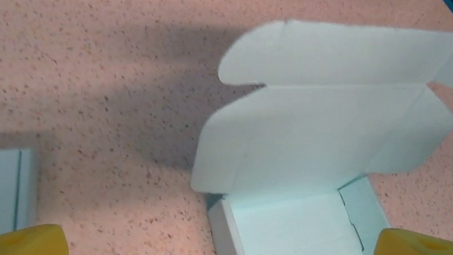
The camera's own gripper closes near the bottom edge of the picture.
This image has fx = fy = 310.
Prompt: Is the separation between the paper box located at (x=345, y=108) and the tool tip below 30 centimeters? Return JSON.
Response: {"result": true}

